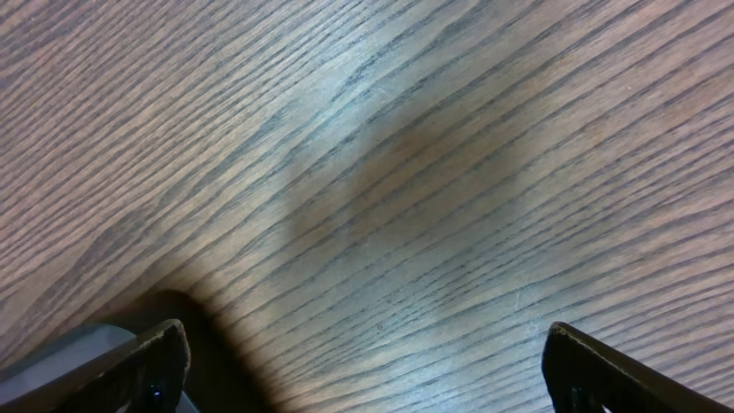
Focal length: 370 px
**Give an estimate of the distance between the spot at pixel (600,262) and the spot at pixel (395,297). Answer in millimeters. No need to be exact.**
93 mm

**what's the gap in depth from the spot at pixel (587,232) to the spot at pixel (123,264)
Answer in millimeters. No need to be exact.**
28 mm

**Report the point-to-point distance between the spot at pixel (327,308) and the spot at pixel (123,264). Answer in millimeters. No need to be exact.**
108 mm

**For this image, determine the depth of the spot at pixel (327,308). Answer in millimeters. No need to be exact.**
184 mm

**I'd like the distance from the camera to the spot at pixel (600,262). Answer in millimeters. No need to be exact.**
164 mm

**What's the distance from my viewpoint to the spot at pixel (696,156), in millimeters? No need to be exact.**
150 mm

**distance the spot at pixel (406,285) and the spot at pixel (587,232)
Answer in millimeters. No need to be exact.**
83 mm

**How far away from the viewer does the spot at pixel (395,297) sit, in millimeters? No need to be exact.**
179 mm

